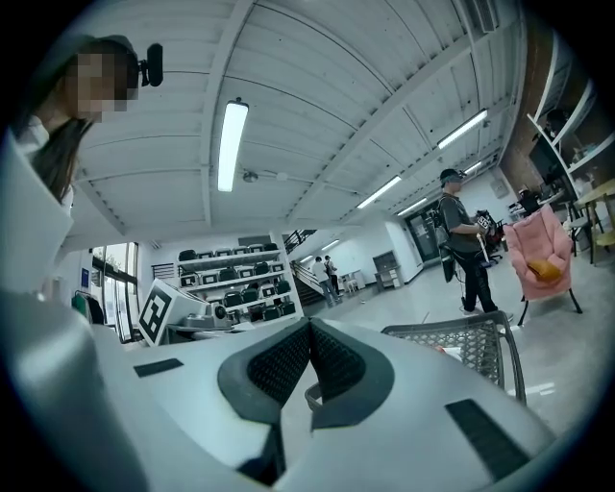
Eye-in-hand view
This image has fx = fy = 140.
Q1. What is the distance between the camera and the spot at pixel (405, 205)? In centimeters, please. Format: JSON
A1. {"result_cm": 494.9}

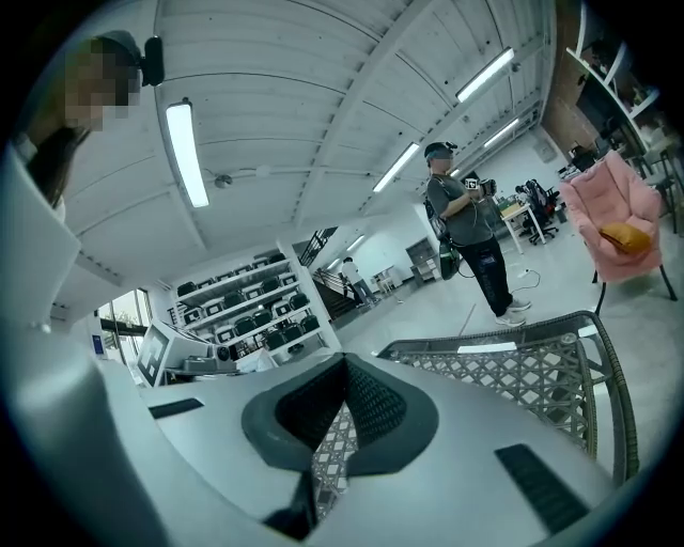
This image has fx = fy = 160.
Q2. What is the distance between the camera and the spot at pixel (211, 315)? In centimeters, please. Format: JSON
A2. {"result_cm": 193.7}

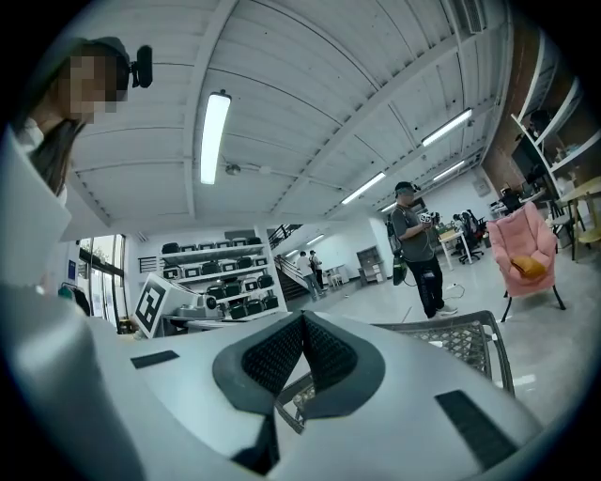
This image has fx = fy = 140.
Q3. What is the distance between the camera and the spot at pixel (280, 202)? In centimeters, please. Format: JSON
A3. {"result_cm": 344.6}

